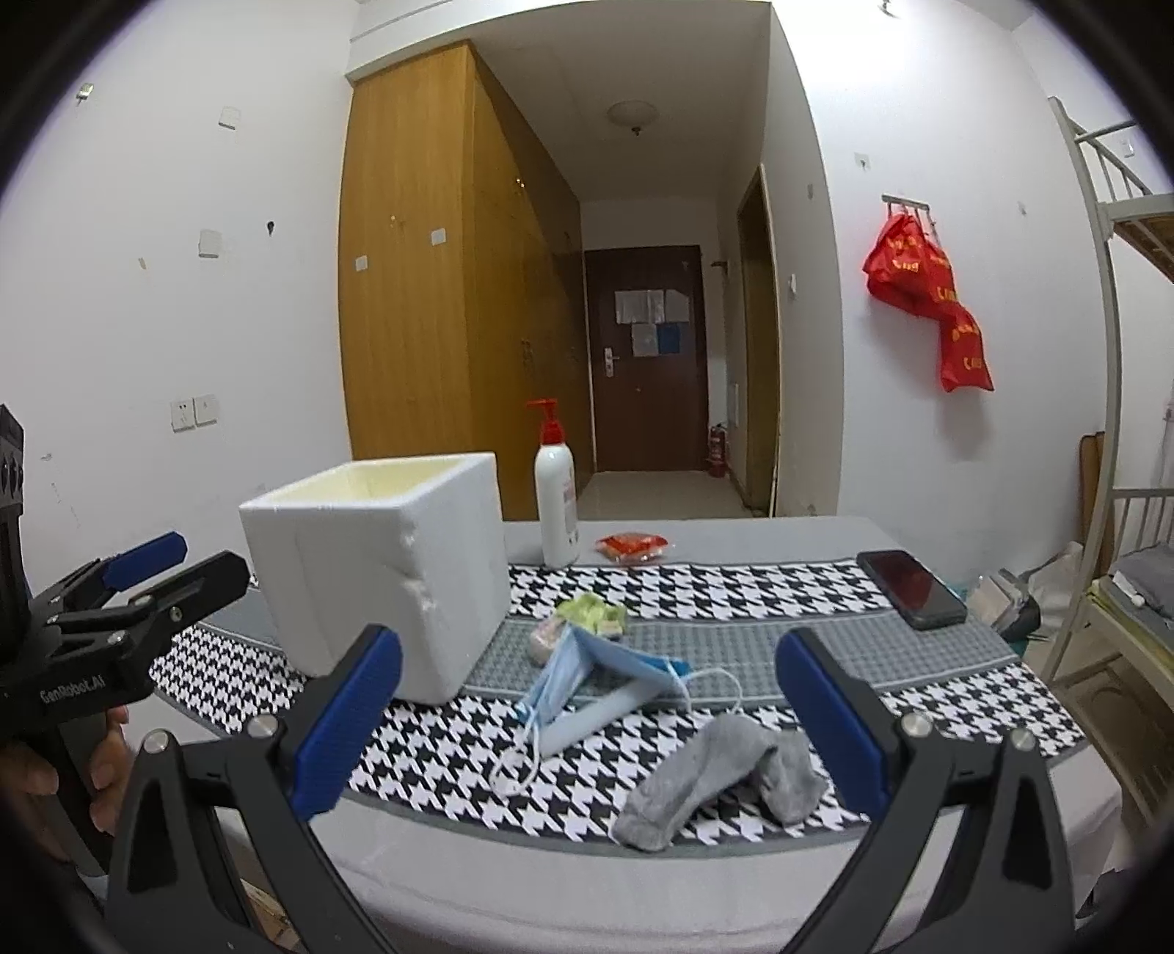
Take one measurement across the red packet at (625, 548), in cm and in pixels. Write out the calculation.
Real span ≈ 9.0 cm
Edges: (596, 548), (666, 548)
Span in pixels = 666 - 596 = 70 px
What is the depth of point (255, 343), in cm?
110.4
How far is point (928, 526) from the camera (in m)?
1.262
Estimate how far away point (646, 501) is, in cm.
322.5
